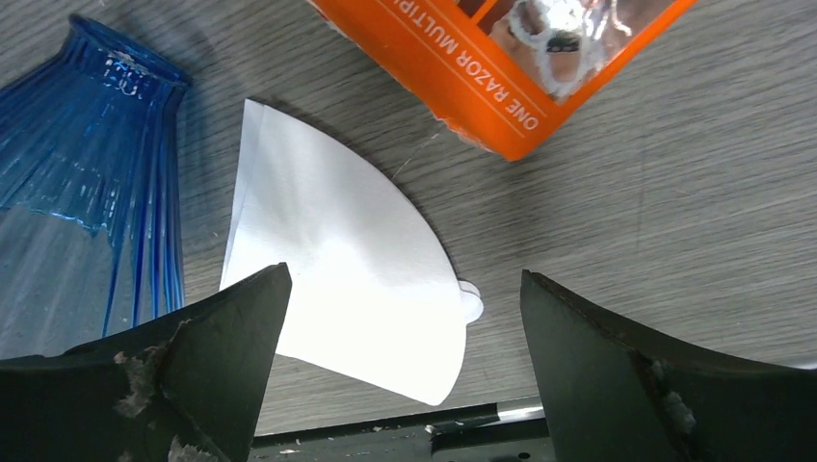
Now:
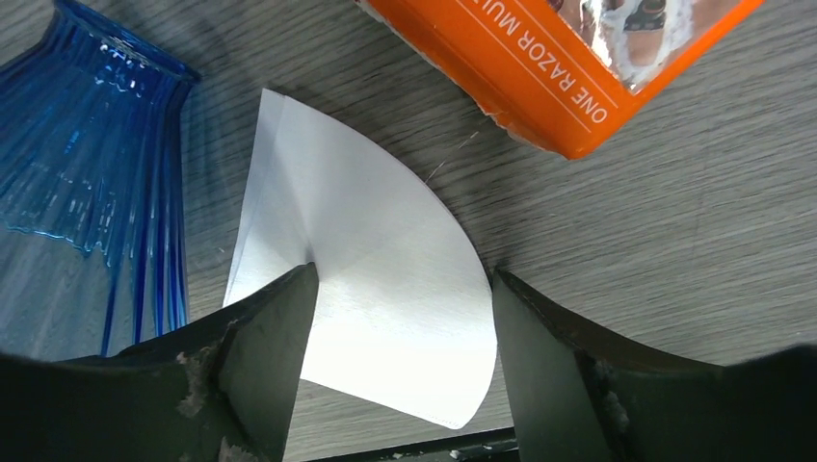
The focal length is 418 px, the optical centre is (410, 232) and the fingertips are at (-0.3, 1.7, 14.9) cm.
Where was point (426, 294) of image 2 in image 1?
[397, 281]
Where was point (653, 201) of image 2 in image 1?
[598, 199]
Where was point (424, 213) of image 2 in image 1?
[390, 206]
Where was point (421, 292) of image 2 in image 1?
[392, 279]
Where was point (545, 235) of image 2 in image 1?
[503, 227]
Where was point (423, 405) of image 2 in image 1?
[400, 382]
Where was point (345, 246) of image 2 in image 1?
[323, 235]
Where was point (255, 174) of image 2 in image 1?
[243, 168]
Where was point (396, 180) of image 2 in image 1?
[364, 176]
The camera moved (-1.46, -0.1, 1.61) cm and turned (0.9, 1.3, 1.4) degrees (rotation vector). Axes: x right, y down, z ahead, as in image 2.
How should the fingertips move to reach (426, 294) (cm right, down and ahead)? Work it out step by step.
In image 1: (397, 281)
Lens distortion: small
Without the rotation = (397, 281) rotated by (-0.9, -1.3, -1.4) degrees = (389, 288)
Shift in x = 389 - 426 = -37 px
Pixels from centre = 389 - 410 = -21 px
Depth = (focal length * move right - pixels from centre * move ahead) / shift = (418 * (-1.46) - (-21) * 1.61) / (-37) = (-610.28 - (-33.81)) / (-37) = -576.47 / (-37) = 15.6 cm
Right of the camera = (x - centre x) * depth / focal length = (426 - 410) * 15.6 / 418 = 0.6 cm
Down from the camera = (y - centre y) * depth / focal length = (294 - 232) * 15.6 / 418 = 2.3 cm
From the fingertips = (right, down, depth) - fingertips = (0.6, 2.3, 15.6) - (-0.3, 1.7, 14.9) = (0.9, 0.6, 0.7) cm
Between the fingers? yes
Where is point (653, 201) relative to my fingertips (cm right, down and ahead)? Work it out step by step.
In image 1: (598, 199)
Lens distortion: small
Without the rotation = (598, 199) rotated by (-0.9, -1.3, -1.4) degrees = (586, 201)
Shift in x = 586 - 653 = -67 px
Pixels from centre = 586 - 410 = 176 px
Depth = (focal length * move right - pixels from centre * move ahead) / shift = (418 * (-1.46) - 176 * 1.61) / (-67) = (-610.28 - 283.36) / (-67) = -893.64 / (-67) = 13.3 cm
Right of the camera = (x - centre x) * depth / focal length = (653 - 410) * 13.3 / 418 = 7.7 cm
Down from the camera = (y - centre y) * depth / focal length = (201 - 232) * 13.3 / 418 = -1.0 cm
From the fingertips = (right, down, depth) - fingertips = (7.7, -1.0, 13.3) - (-0.3, 1.7, 14.9) = (8.0, -2.7, -1.6) cm
Between the fingers? no
